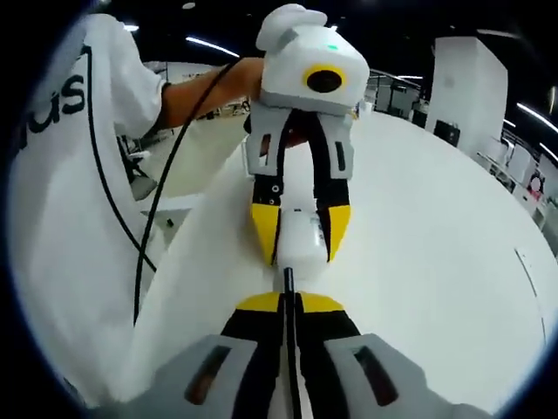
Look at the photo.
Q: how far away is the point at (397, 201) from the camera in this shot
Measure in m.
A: approximately 0.242 meters
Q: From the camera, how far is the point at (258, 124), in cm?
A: approximately 12.7 centimeters
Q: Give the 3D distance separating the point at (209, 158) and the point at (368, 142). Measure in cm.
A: approximately 218.5 centimeters
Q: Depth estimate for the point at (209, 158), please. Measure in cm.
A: approximately 217.6 centimeters
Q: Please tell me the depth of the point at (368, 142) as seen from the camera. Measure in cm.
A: approximately 47.3 centimeters
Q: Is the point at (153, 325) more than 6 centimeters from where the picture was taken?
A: yes
